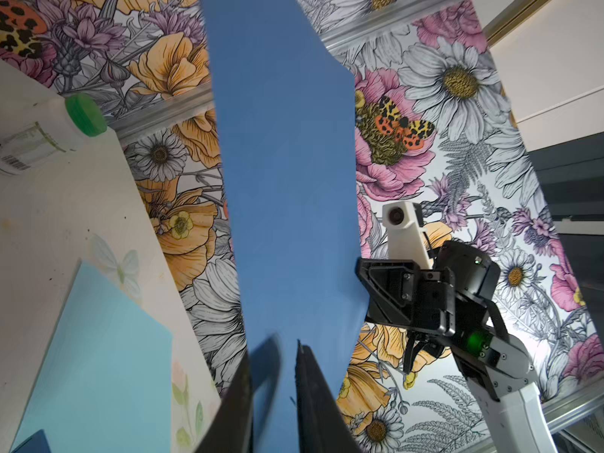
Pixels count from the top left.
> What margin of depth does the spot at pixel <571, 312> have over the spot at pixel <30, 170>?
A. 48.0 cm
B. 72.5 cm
A. 48.0 cm
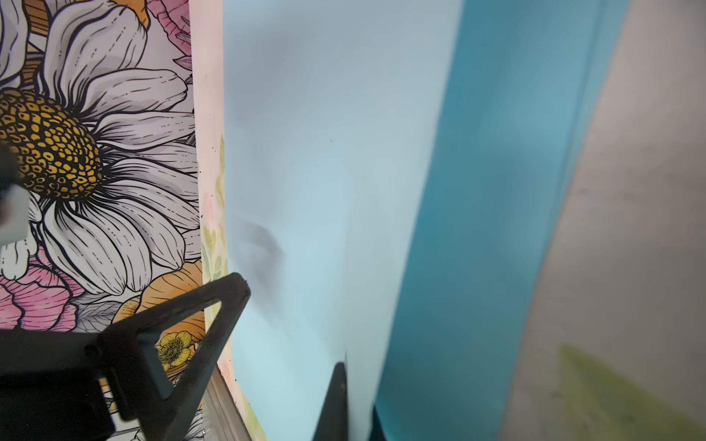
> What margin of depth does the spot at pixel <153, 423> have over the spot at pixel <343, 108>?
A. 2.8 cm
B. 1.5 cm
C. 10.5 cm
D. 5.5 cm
A. 2.8 cm
